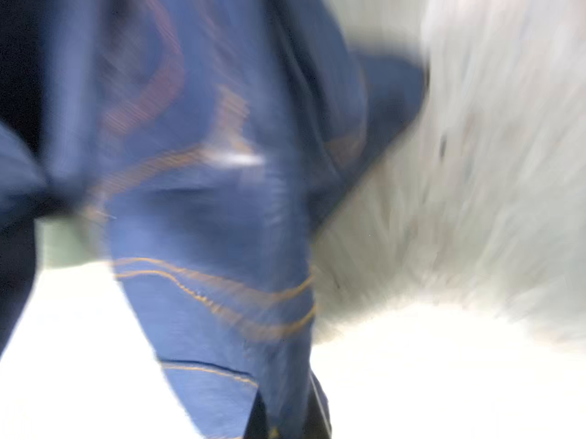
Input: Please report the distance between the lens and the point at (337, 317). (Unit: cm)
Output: 14.9 cm
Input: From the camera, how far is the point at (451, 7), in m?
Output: 0.117 m
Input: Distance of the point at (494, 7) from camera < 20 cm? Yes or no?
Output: yes
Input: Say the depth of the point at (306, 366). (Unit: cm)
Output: 9.0 cm
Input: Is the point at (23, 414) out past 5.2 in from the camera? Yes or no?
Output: yes
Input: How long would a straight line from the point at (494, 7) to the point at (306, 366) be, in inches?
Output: 5.2 in
